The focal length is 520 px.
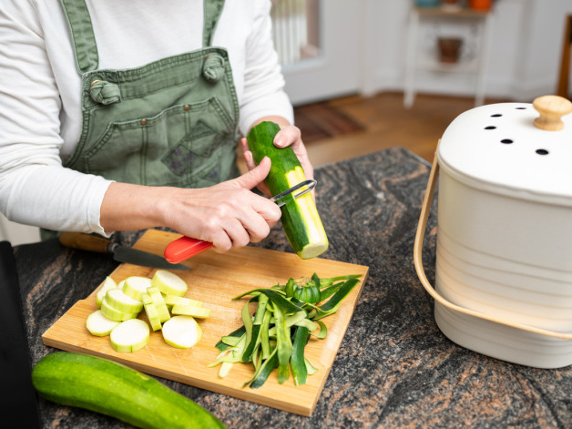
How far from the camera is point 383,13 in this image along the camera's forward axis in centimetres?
410

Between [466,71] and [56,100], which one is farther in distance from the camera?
[466,71]

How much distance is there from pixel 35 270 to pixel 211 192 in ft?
1.43

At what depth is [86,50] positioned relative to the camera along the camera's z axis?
3.41ft

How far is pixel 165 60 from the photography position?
114 centimetres

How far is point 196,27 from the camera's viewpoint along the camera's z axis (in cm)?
119

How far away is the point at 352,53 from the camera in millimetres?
4199

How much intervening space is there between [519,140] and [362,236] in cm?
52

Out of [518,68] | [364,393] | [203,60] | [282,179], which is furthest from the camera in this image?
[518,68]

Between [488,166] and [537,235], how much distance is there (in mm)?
108

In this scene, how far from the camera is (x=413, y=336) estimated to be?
87 cm

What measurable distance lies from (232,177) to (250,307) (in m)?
0.65

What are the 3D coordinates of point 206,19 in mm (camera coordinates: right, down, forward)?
(-184, -451, 1188)

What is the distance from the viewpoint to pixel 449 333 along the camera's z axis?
0.86m

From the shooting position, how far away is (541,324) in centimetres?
74

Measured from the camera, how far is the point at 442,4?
384cm

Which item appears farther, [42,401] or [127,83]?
[127,83]

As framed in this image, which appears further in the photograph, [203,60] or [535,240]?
[203,60]

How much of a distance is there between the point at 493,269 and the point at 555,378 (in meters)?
0.22

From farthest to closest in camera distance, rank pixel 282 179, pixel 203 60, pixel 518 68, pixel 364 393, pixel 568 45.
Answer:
pixel 518 68 > pixel 568 45 > pixel 203 60 > pixel 282 179 > pixel 364 393

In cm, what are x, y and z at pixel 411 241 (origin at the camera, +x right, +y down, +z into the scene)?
(27, 6, 112)

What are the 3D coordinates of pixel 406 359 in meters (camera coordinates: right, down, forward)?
(0.19, 0.23, 0.83)

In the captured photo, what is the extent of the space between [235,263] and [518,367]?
54 cm
